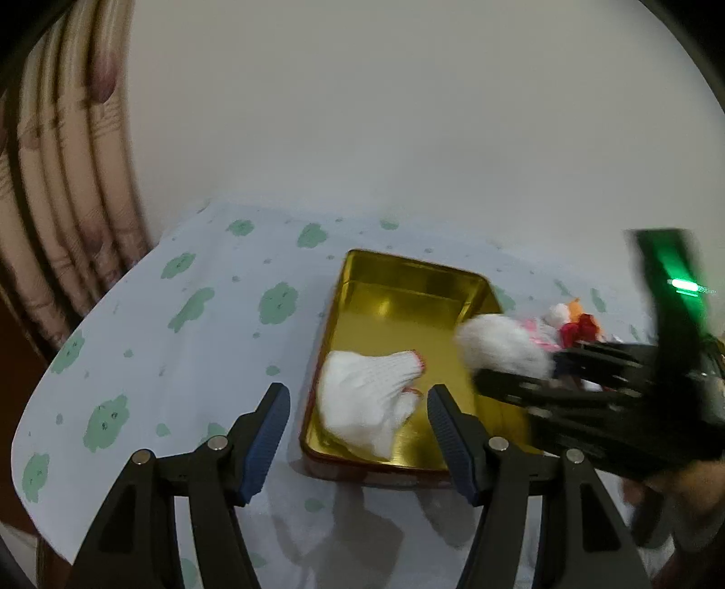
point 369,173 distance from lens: 42.7 centimetres
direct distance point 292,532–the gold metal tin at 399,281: 28.5 centimetres
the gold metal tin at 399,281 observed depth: 33.6 centimetres
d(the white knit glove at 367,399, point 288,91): 46.0 centimetres
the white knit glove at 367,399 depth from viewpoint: 18.9 centimetres
